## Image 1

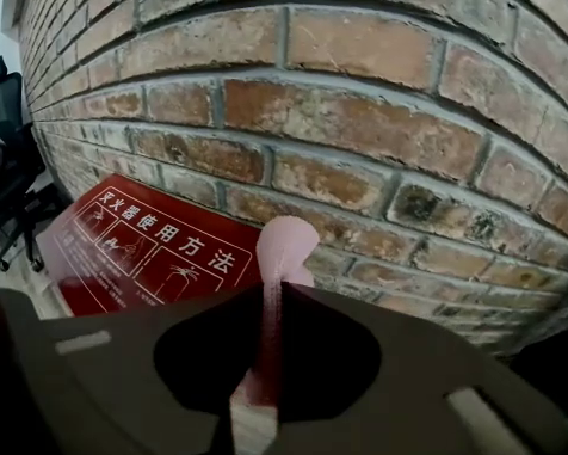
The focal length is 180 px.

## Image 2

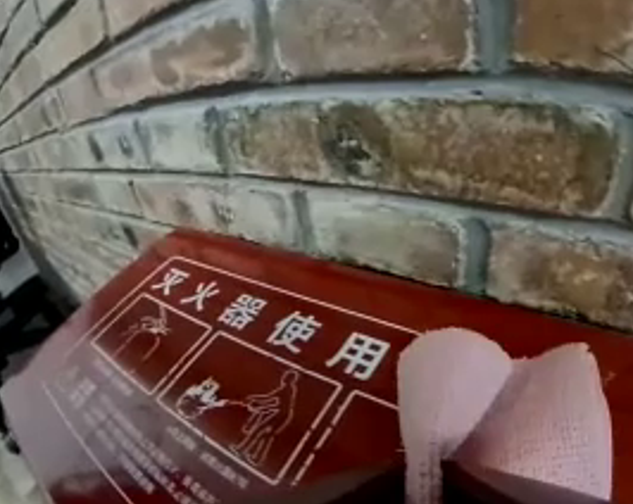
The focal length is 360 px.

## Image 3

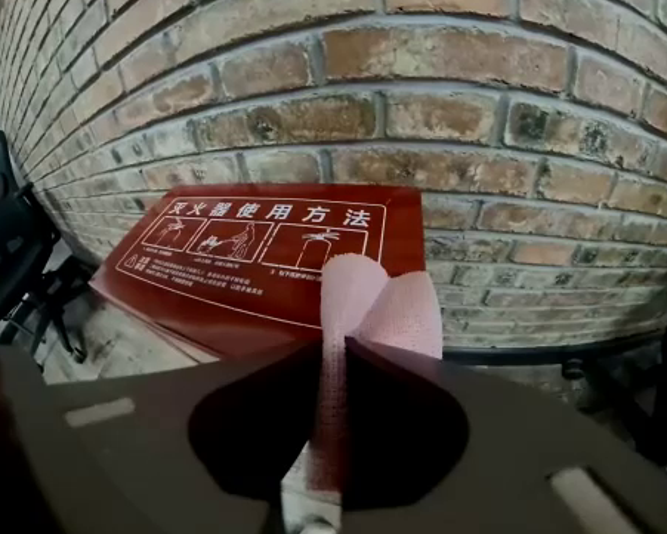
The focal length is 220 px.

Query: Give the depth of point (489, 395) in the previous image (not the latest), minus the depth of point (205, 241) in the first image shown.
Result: -91 mm
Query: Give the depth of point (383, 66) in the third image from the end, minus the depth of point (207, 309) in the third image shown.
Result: -71 mm
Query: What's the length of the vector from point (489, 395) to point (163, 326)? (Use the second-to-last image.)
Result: about 186 mm
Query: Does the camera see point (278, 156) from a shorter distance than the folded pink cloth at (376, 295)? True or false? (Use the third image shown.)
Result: false
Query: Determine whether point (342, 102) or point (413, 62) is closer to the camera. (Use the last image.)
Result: point (413, 62)
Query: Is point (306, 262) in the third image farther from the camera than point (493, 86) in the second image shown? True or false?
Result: true
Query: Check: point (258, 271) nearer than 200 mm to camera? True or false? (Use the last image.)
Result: true
